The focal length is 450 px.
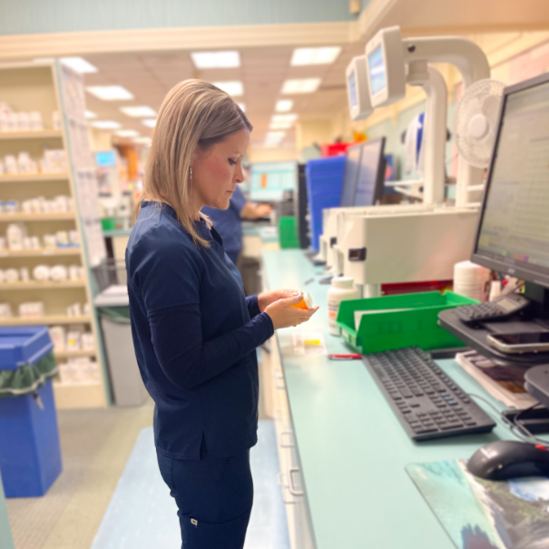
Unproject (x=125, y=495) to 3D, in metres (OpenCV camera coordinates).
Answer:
(-0.63, 0.93, 1.91)

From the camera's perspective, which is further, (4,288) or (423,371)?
(4,288)

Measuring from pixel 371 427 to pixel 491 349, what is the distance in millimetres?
285

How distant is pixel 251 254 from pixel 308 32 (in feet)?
6.28

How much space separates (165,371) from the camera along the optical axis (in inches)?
30.8

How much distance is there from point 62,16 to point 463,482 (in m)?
3.81

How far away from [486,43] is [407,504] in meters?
3.12

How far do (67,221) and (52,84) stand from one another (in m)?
0.85

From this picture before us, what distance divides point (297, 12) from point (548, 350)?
3.18 metres

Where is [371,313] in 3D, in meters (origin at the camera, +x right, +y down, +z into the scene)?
(0.25, 0.10, 1.15)

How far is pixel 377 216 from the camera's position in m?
1.37

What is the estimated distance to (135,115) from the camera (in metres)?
9.17

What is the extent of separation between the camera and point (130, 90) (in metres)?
6.74

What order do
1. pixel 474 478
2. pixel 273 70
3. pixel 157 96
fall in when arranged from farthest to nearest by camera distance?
pixel 157 96 > pixel 273 70 > pixel 474 478

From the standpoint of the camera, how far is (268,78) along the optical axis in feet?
21.0

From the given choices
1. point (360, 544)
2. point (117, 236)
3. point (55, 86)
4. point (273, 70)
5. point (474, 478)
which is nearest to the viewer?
point (360, 544)

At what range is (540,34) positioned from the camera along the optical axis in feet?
7.39

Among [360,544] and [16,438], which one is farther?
[16,438]

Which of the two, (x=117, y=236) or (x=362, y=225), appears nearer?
(x=362, y=225)

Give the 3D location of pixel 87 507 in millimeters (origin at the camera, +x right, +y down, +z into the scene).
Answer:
(-827, 1032, 2000)

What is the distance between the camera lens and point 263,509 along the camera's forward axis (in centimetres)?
171

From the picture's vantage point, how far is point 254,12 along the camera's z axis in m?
3.27

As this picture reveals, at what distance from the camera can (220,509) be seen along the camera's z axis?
2.89 feet
